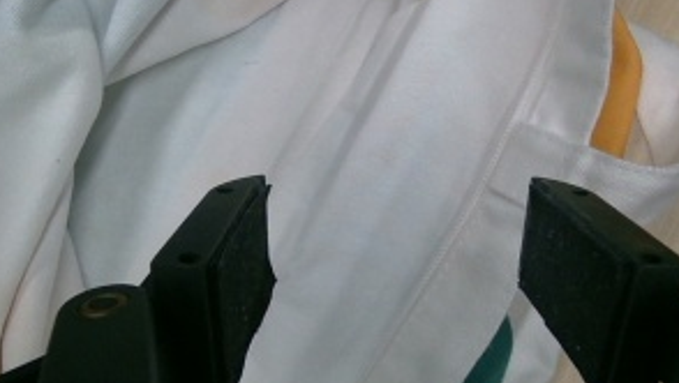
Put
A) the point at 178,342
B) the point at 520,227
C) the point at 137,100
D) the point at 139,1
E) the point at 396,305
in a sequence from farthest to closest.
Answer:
the point at 137,100 > the point at 139,1 > the point at 396,305 > the point at 520,227 > the point at 178,342

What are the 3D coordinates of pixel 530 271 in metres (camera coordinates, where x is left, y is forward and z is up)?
(-0.041, 0.104, -0.017)

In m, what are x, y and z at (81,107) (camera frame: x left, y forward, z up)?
(0.093, 0.188, 0.030)

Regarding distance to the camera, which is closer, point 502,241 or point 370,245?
point 502,241

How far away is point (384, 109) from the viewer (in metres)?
0.18

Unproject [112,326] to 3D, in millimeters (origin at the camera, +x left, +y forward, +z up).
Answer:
(31, 69, -18)

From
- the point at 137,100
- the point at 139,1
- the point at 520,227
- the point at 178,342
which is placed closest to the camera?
the point at 178,342

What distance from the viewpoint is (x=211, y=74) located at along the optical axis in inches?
8.84

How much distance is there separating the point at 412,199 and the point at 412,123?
0.03m

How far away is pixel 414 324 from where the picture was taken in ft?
0.53

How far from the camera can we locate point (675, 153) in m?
0.16

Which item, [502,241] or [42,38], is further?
[42,38]

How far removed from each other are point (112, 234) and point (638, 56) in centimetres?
21.8

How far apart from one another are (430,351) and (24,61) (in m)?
0.17

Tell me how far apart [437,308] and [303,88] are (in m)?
0.11

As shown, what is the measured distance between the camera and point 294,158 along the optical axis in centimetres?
21.3

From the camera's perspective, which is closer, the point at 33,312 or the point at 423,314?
the point at 423,314

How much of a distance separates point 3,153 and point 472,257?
165 millimetres

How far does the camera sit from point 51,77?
181 millimetres

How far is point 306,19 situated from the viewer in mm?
223

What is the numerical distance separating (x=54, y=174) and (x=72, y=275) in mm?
47

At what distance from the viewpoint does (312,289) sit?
180 mm

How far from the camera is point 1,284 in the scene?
18.0 centimetres
